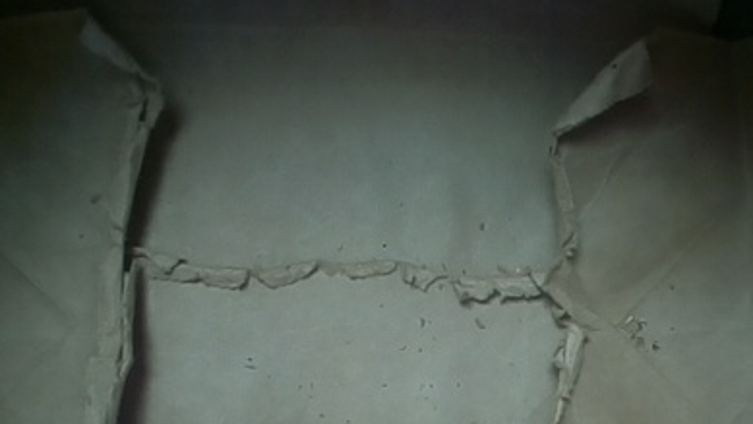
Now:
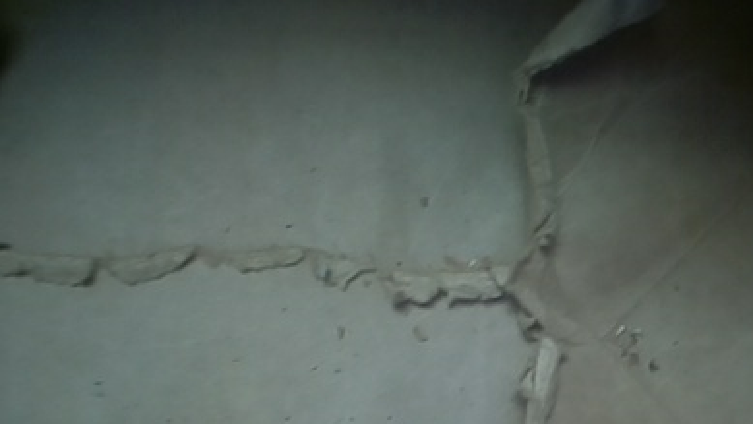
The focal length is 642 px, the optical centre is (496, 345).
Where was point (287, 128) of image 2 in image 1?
[382, 175]
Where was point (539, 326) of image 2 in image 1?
[567, 316]
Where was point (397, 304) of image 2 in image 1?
[463, 301]
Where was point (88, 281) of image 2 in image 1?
[242, 286]
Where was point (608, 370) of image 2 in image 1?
[620, 349]
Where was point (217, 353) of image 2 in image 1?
[335, 337]
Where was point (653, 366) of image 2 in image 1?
[655, 347]
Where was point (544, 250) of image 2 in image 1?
[570, 260]
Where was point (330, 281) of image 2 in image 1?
[414, 285]
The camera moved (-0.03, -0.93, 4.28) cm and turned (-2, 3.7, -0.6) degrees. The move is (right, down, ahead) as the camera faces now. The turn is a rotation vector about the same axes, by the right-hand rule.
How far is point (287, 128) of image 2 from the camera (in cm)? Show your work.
Same point in image 1: (382, 175)
Lens distortion: small
Corrected for the turn = (382, 175) rotated by (2, -3.7, 0.6) degrees = (339, 147)
Parallax in x = 339 − 287 = 52 px
Pixels from centre = 339 − 496 = -157 px
Depth = (focal length × move right − pixels from centre × move ahead) / parallax = (642 × (-0.03) − (-157) × 4.28) / 52 = (-19.26 − (-671.96)) / 52 = 652.7 / 52 = 12.6 cm
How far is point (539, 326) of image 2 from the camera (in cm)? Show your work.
Same point in image 1: (567, 316)
Lens distortion: small
Corrected for the turn = (567, 316) rotated by (2, -3.7, 0.6) degrees = (526, 294)
Parallax in y = 294 − 326 = -32 px
Pixels from centre = 294 − 345 = -51 px
Depth = (focal length × move down − pixels from centre × move ahead) / parallax = (642 × (-0.93) − (-51) × 4.28) / (-32) = (-597.06 − (-218.28)) / (-32) = -378.78 / (-32) = 11.8 cm
